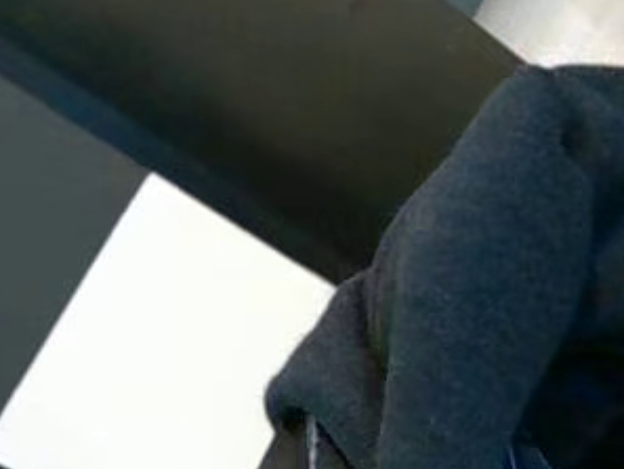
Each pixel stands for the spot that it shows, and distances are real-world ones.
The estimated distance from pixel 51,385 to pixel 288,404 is 81.6 cm.
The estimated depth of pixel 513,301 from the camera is 7.6 cm.
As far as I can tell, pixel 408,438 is 7.0 cm from the camera.
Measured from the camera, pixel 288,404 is 8.3 cm away.
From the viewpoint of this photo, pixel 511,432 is 7.2 cm away.
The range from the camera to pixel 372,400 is 8.0 cm.
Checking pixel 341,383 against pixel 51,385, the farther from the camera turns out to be pixel 51,385.
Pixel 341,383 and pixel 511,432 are 1.7 cm apart.
